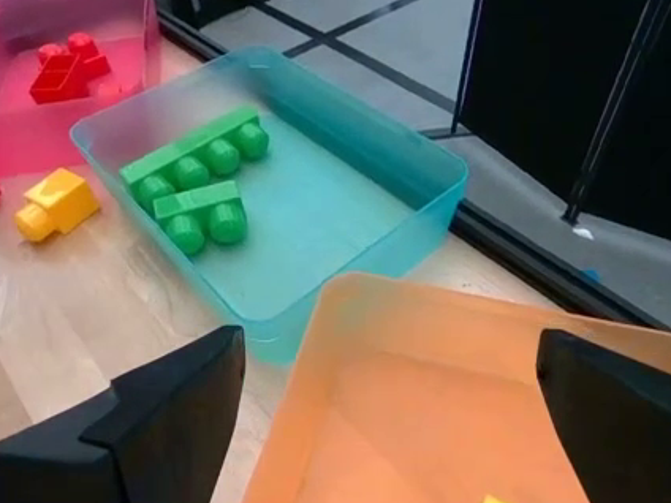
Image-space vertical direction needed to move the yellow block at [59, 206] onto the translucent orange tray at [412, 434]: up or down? down
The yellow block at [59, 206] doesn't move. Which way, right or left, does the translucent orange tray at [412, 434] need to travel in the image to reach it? left
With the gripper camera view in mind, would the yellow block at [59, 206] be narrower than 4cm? no
